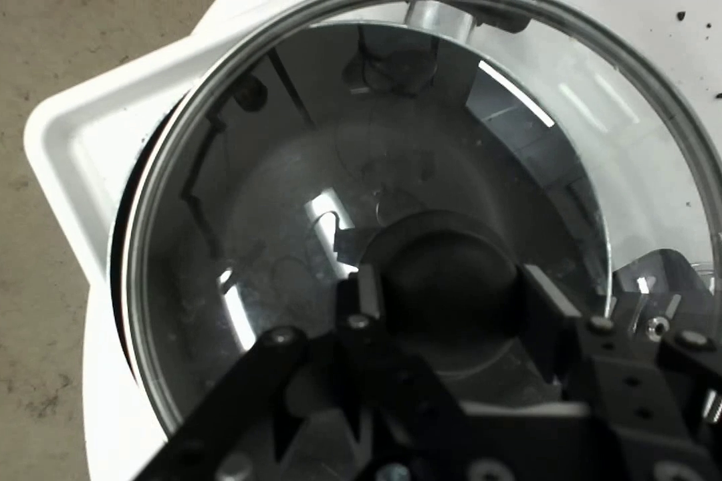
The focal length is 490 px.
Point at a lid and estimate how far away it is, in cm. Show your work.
Position in the image: (468, 111)
Endpoints: (127, 234), (711, 144)
Span in pixels = sqrt((711 - 127)^2 + (234 - 144)^2) = 591 px
Physical span: about 24.2 cm
Depth = focal length * physical span / span in pixels = 490 * 24.2 / 591 = 20.1 cm
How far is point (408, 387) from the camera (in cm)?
9.5
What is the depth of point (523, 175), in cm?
20.9
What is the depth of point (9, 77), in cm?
100.2
